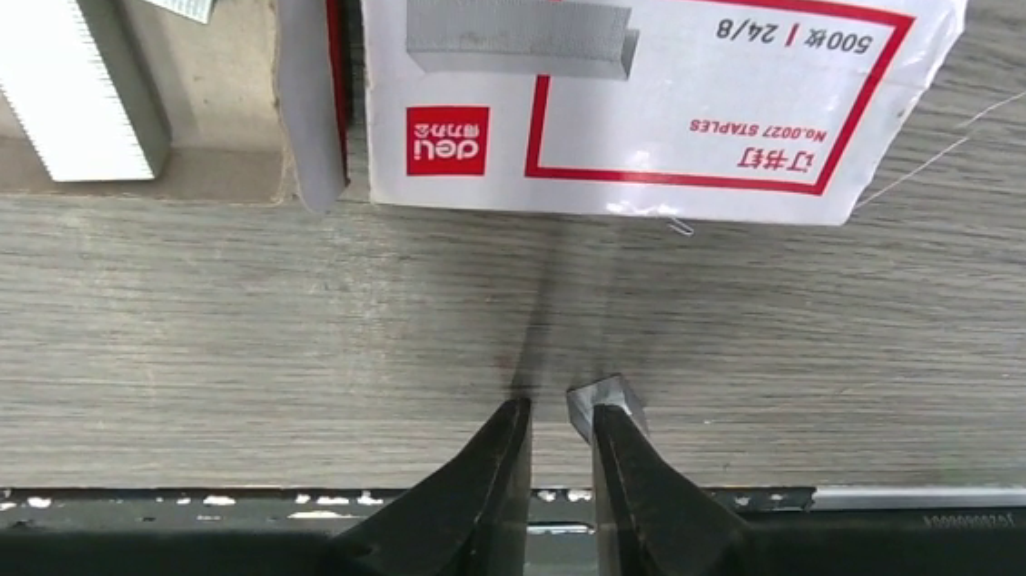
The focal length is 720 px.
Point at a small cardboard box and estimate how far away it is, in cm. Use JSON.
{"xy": [692, 53], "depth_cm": 8.3}
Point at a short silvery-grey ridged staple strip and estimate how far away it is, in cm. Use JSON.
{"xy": [458, 29], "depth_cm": 7.7}
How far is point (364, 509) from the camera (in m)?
0.175
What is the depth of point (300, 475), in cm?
16.0
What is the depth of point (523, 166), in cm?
9.2
